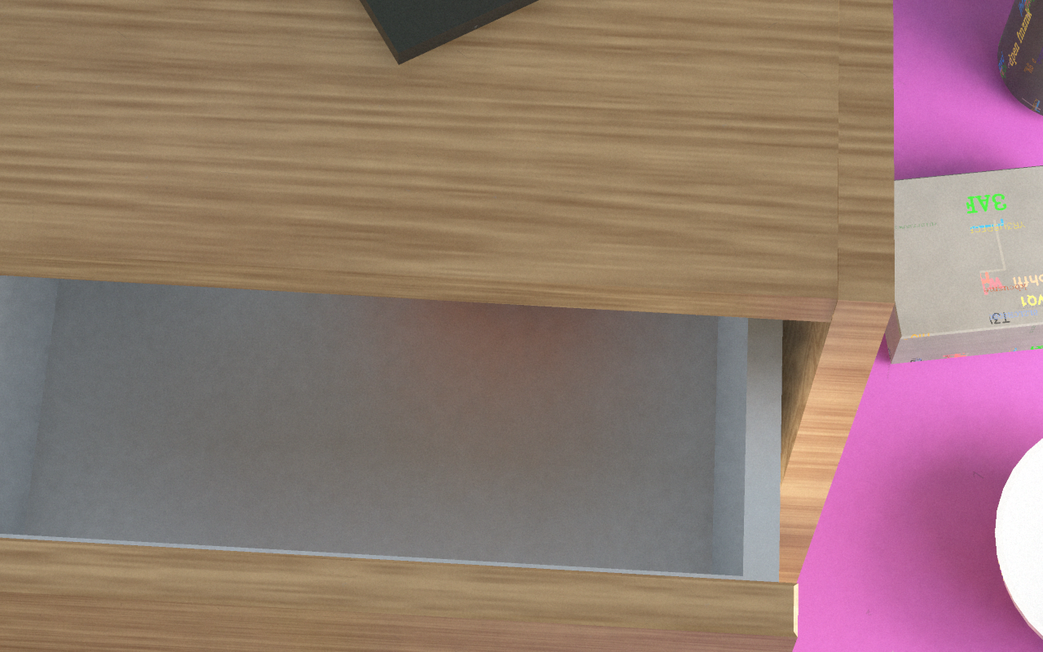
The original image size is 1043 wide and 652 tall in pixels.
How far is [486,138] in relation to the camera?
58.7cm

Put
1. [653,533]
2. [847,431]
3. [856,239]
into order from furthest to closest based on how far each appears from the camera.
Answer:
1. [653,533]
2. [847,431]
3. [856,239]

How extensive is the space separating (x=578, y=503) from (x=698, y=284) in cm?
12.8

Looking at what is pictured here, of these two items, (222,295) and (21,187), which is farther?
(222,295)

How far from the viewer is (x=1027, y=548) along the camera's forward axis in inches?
43.25

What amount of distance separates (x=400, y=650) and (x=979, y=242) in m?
0.61

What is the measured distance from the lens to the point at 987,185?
115.0 centimetres

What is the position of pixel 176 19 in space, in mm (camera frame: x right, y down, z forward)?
(-78, -70, 598)

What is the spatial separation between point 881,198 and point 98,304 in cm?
23.1

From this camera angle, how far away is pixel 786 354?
2.231 ft

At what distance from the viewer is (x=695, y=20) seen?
0.60 m

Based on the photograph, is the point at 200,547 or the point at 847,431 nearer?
the point at 200,547

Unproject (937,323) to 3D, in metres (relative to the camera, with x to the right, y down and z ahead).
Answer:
(0.177, -0.001, 1.122)

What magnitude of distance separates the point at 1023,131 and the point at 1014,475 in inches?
7.48

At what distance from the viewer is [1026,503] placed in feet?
3.60

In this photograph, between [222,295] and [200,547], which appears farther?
[222,295]

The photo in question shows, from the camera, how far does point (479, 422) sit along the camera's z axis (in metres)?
0.69

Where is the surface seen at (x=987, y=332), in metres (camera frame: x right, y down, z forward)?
(0.199, 0.003, 1.125)

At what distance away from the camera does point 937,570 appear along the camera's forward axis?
110.6 centimetres

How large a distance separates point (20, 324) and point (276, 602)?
14.0 cm

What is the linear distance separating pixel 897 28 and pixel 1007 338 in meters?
0.17

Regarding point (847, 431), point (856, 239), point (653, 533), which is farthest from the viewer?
point (653, 533)

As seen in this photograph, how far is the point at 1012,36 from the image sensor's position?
3.844 feet
